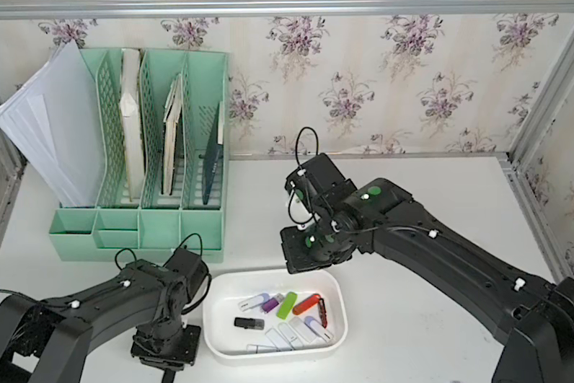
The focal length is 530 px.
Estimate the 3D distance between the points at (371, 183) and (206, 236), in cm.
49.7
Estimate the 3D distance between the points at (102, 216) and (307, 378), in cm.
49.4
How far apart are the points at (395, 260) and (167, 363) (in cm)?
41.0
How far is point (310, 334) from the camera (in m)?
0.941
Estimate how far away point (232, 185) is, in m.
1.192
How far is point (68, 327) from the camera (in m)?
0.489
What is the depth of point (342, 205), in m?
0.626
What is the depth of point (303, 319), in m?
0.963
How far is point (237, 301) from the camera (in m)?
0.984
